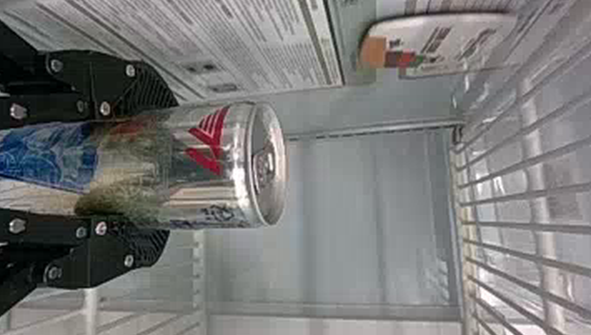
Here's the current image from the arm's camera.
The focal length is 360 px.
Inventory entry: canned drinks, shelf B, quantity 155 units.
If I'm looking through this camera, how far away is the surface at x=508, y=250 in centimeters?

23.0 centimeters

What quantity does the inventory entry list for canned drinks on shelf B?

The entry lists 155 units.

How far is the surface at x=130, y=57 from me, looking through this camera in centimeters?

19.5 centimeters

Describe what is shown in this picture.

A black gripper holds a drinks can sideways inside a pale space with wire racks and sheets of printed text.

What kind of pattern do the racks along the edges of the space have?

Parallel wire bars

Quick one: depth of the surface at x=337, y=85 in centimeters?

24.9 centimeters

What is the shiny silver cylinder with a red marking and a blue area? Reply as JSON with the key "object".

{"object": "drinks can"}

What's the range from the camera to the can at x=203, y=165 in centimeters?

13.0 centimeters

